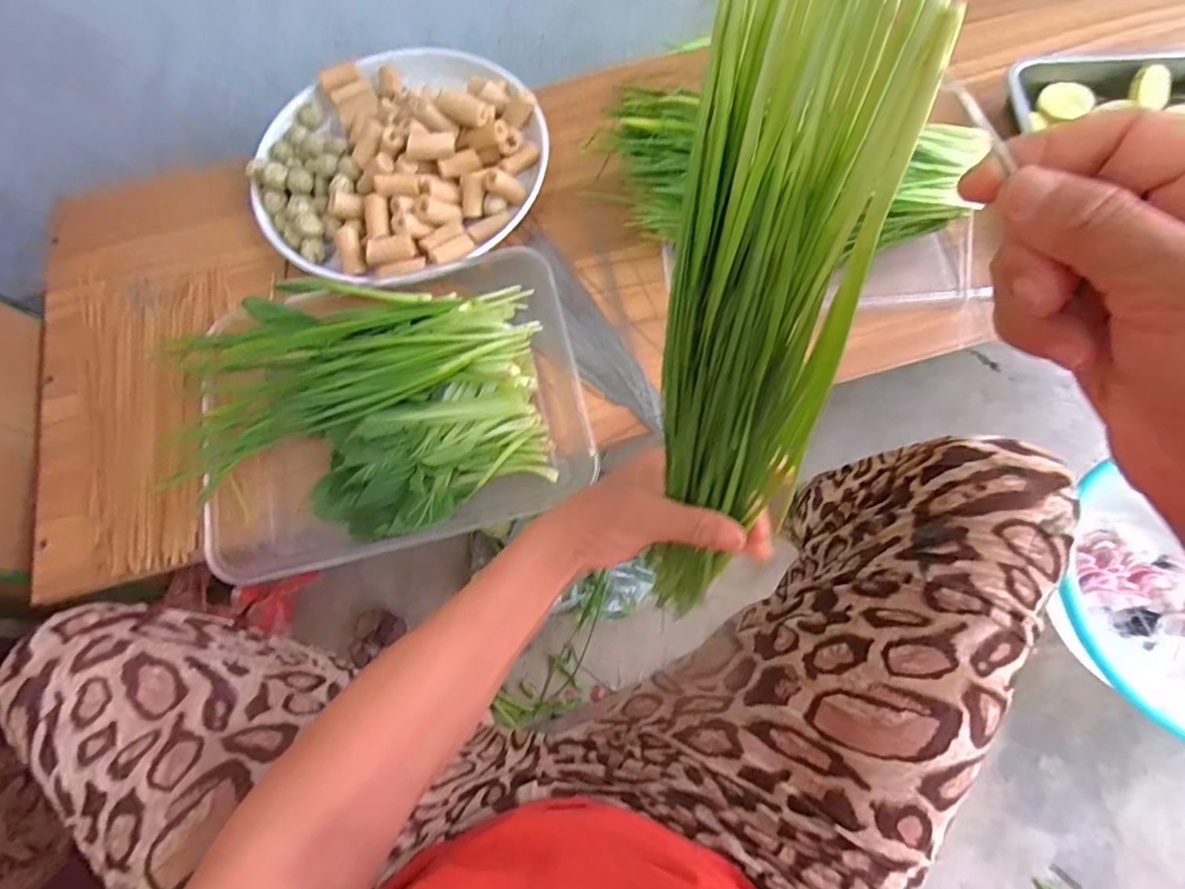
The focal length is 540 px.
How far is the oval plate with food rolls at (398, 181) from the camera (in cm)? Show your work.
Edges: (246, 166), (547, 166)
Real size ≈ 35.4 cm
Size in pixels = 547 - 246 = 301 px
Depth = focal length * real size / size in pixels = 540 * 35.4 / 301 = 63.5 cm
